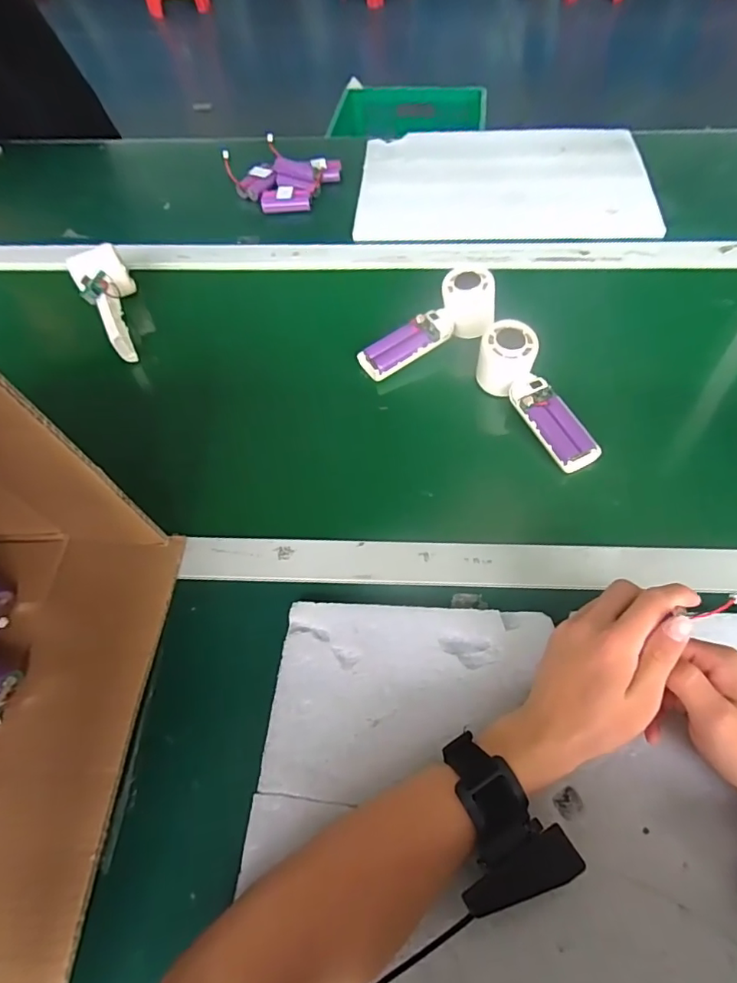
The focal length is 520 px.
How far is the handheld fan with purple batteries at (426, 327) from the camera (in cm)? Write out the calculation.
Edge pixels: (376, 382), (493, 276)
Actual size ≈ 17.4 cm
Apparent size = √((493 − 376)² + (382 − 276)²) = 158 px
Distance = focal length × actual size / apparent size = 520 × 17.4 / 158 = 57.3 cm
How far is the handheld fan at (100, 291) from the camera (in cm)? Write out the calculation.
Edge pixels: (80, 253), (138, 361)
Actual size ≈ 14.3 cm
Apparent size = √((138 − 80)² + (361 − 253)²) = 123 px
Distance = focal length × actual size / apparent size = 520 × 14.3 / 123 = 60.5 cm
